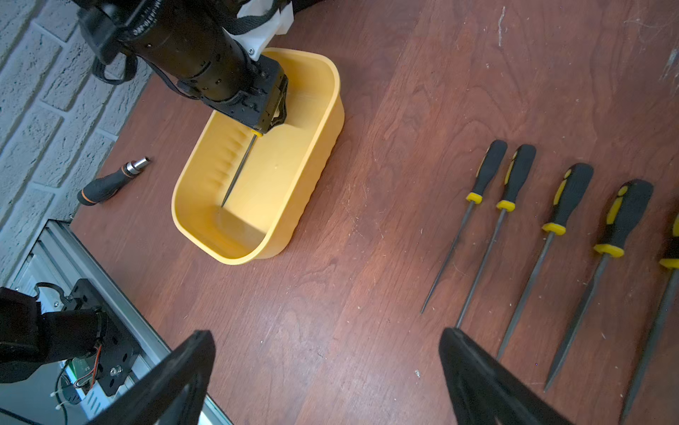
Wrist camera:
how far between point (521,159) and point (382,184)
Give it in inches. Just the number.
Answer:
5.2
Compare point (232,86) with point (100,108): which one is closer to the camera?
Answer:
point (232,86)
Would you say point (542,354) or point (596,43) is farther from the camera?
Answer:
point (596,43)
